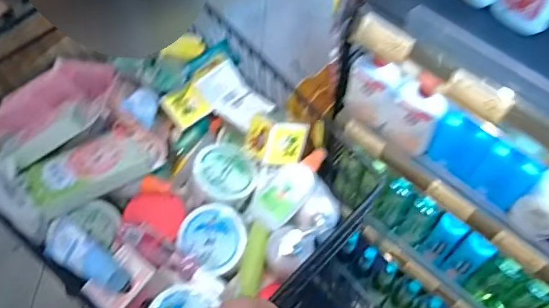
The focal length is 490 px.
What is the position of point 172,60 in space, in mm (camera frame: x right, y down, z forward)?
(-172, -157, 831)

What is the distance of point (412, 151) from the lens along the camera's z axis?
71.5cm

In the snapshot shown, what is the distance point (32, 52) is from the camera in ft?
2.42

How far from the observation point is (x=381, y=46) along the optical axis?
1.909 feet

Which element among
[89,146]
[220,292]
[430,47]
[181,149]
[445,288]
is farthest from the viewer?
[445,288]

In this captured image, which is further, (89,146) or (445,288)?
(445,288)

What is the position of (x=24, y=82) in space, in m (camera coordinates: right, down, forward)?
(-0.381, -0.110, 0.751)

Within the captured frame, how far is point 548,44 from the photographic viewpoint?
56.2 centimetres

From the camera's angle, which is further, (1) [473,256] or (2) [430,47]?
(1) [473,256]

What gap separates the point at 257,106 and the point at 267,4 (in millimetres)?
1472

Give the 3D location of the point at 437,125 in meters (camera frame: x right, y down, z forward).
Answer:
(0.217, -0.038, 0.656)

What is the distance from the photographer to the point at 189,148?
789mm

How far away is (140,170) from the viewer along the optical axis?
70.3 cm

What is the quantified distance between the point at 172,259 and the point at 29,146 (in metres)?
0.25

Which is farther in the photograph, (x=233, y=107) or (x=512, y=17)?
(x=233, y=107)

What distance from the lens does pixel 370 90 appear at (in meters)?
0.69

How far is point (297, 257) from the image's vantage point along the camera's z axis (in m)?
0.63

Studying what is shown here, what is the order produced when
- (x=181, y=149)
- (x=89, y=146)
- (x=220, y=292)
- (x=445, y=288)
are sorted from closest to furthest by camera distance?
(x=220, y=292) < (x=89, y=146) < (x=181, y=149) < (x=445, y=288)

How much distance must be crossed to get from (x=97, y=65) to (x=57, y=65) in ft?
0.22

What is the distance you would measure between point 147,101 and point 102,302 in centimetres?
30.8

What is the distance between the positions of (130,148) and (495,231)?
1.740ft

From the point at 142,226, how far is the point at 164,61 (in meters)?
0.30

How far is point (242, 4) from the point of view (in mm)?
2149
